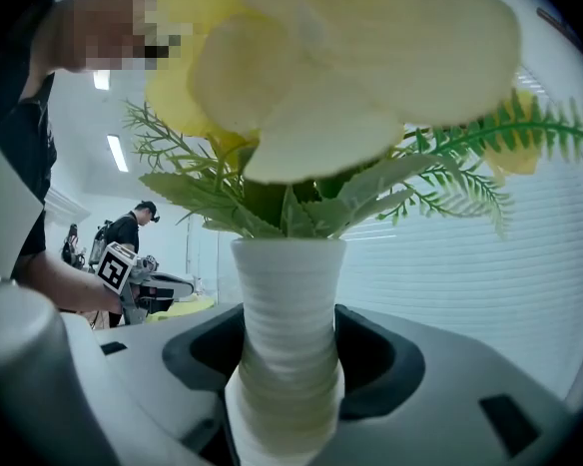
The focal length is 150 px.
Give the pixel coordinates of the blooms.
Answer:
(353, 64)

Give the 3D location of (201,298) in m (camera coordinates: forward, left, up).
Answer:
(1.326, 0.909, -0.666)

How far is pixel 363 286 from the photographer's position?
0.41 meters

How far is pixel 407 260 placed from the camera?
1.069ft

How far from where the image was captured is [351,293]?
436 millimetres

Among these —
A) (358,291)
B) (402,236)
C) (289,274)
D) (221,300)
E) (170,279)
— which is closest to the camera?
(289,274)

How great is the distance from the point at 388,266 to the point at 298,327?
0.40 metres

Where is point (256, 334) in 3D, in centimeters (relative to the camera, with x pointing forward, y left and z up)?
(6.8, 1.8, -5.2)

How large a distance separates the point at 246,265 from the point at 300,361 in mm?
56

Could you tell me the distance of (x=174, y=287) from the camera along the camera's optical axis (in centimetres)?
24.6

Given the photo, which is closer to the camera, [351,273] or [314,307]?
[314,307]

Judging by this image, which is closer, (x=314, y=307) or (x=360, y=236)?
(x=314, y=307)

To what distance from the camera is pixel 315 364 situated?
0.208 feet

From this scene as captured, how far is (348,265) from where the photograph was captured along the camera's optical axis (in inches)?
17.86

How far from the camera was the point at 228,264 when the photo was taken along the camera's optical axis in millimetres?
1134

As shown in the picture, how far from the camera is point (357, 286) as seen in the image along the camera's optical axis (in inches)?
16.71

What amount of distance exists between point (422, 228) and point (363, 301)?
10.42 inches

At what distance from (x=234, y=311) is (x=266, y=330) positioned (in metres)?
0.02
